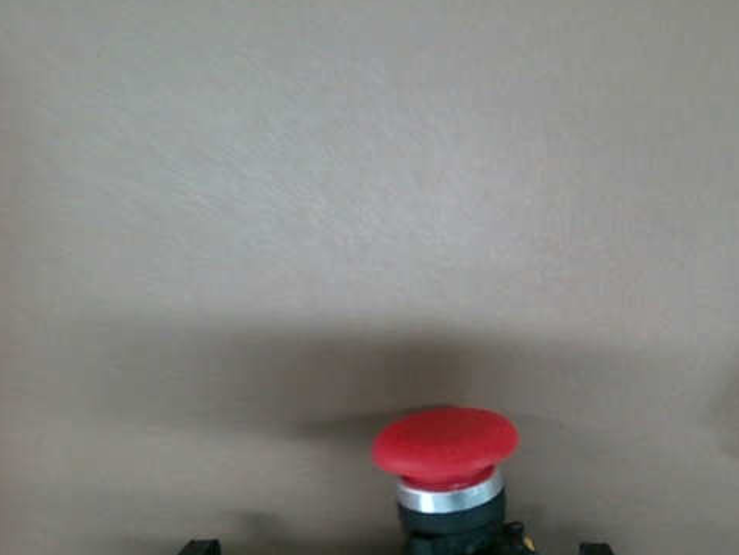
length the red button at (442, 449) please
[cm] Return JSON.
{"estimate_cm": 3.8}
